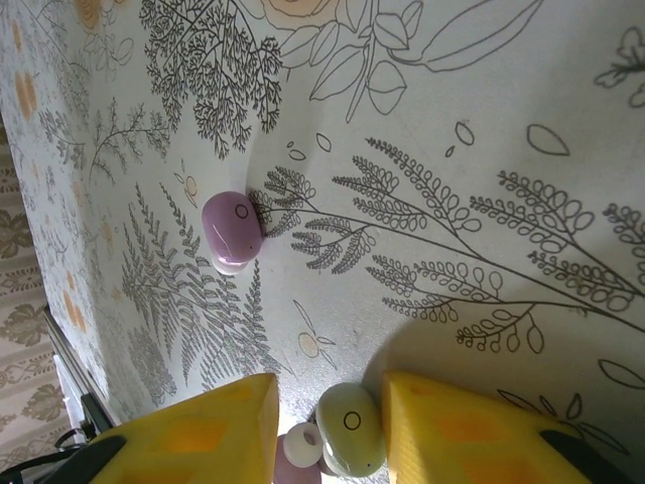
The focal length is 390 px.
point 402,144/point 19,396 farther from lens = point 19,396
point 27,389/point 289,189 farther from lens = point 27,389
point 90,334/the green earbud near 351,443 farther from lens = point 90,334
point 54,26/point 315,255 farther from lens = point 54,26
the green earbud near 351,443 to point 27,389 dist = 27.6 inches
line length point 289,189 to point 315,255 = 0.7 inches
